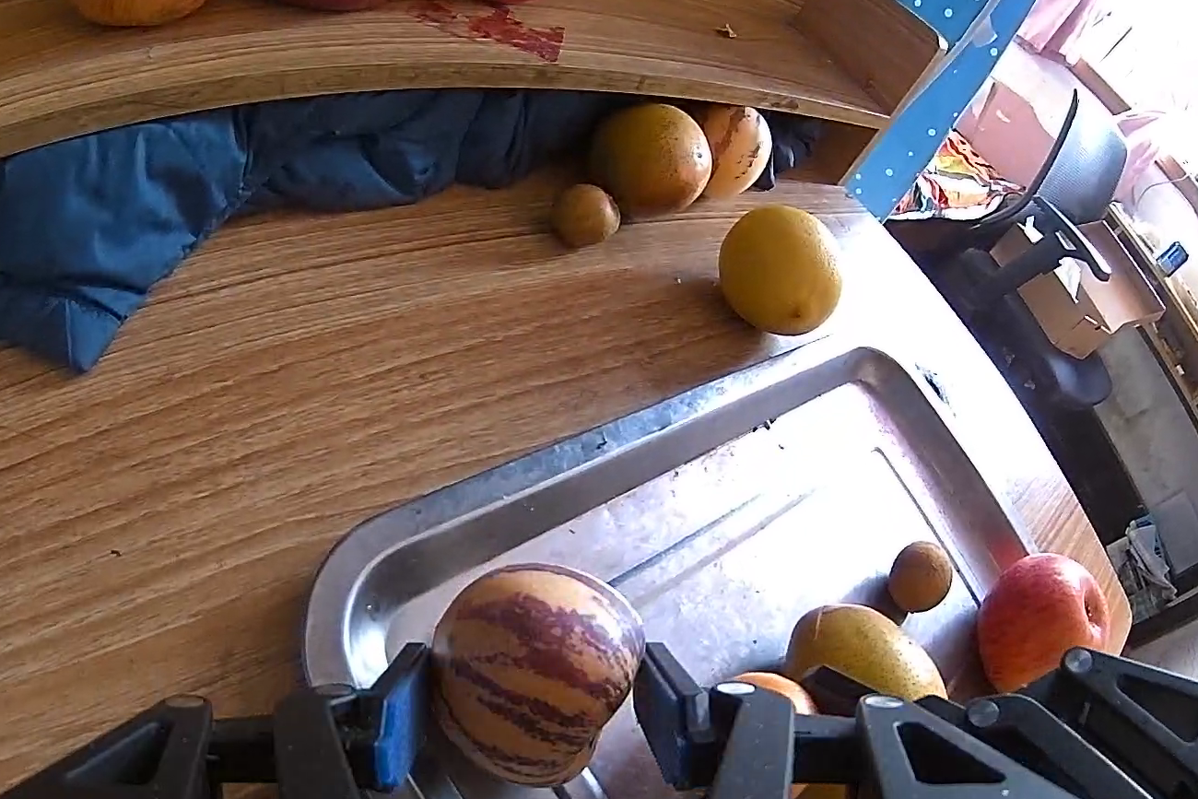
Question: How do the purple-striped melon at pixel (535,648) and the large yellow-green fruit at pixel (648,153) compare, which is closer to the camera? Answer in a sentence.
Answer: Between the purple-striped melon at pixel (535,648) and the large yellow-green fruit at pixel (648,153), the one closer to the camera is the purple-striped melon.

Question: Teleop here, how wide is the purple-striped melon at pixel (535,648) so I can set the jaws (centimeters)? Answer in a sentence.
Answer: Width-wise, the purple-striped melon at pixel (535,648) comes in at 3.9 centimeters.

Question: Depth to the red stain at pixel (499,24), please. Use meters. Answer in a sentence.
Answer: Seen from the camera, the red stain at pixel (499,24) lies at a depth of 0.231 meters.

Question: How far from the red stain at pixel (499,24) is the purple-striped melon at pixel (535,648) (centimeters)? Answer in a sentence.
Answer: Measured in 3D, the distance from the purple-striped melon at pixel (535,648) to the red stain at pixel (499,24) is 24.5 centimeters.

